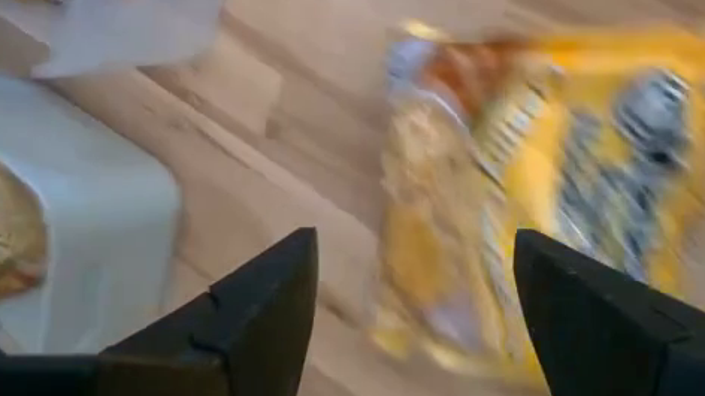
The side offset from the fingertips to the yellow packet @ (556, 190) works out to 4.9 cm to the right.
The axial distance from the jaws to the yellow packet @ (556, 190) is 4.7 cm.
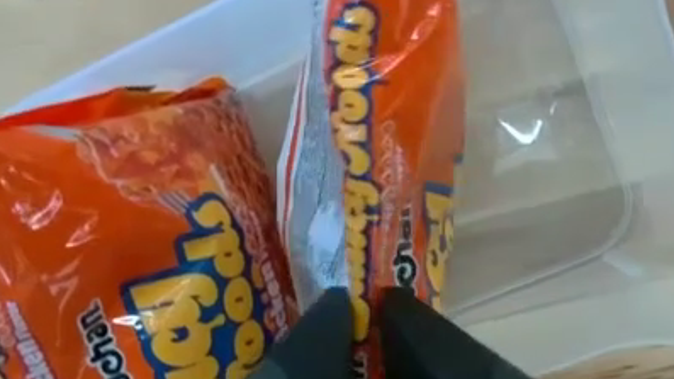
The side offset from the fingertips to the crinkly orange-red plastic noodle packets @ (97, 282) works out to 6.1 cm to the left.
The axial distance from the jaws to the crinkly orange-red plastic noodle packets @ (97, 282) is 1.7 cm.
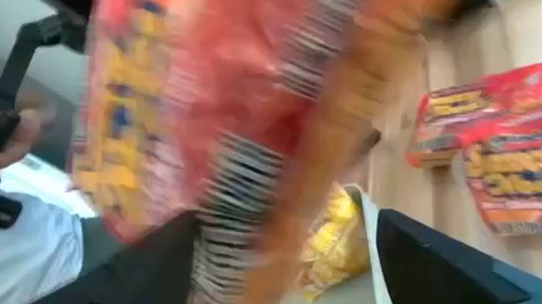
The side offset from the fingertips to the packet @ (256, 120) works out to 0.9 cm to the left.
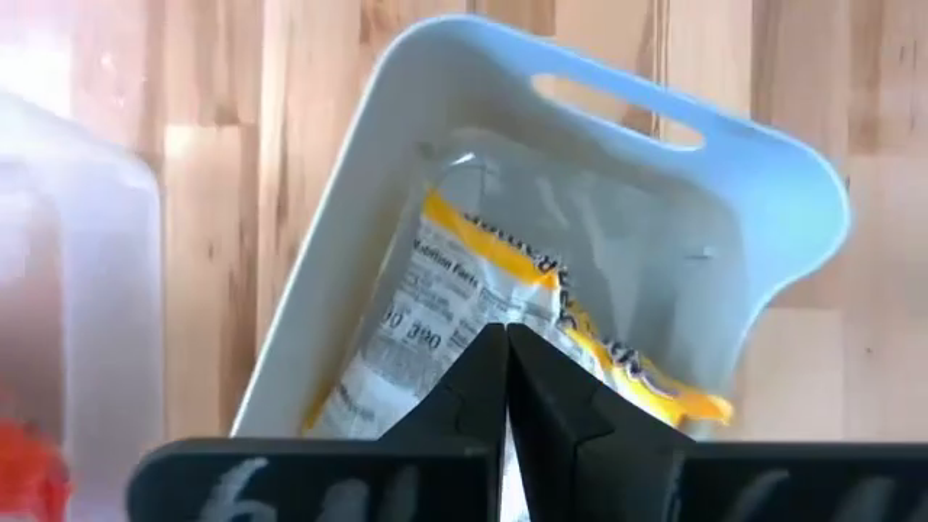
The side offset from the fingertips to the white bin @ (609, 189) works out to 5.1 cm to the right.
